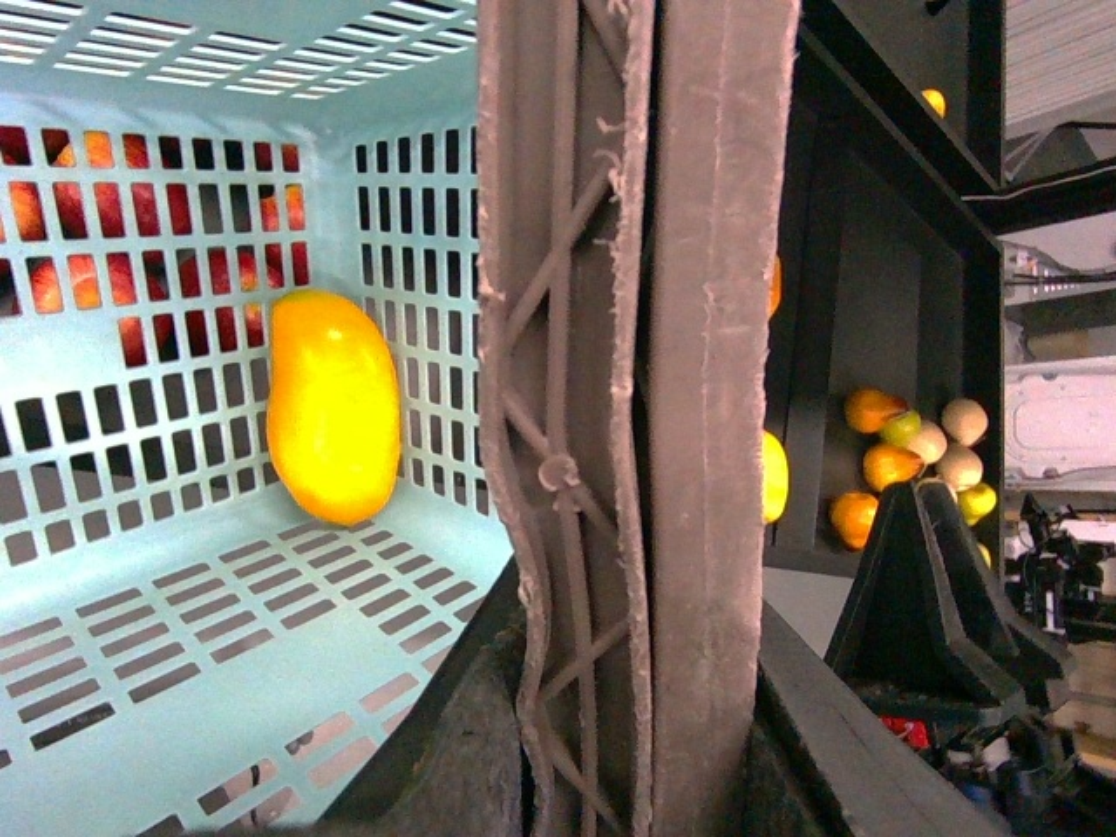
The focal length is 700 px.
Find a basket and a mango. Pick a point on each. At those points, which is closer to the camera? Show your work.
Basket: at (105, 663), depth ≈ 26.2 cm
Mango: at (333, 410), depth ≈ 32.2 cm
Compare the depths: 26.2 < 32.2
Answer: basket
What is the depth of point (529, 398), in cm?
7.7
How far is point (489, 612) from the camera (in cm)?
8.2
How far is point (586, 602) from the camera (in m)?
0.074
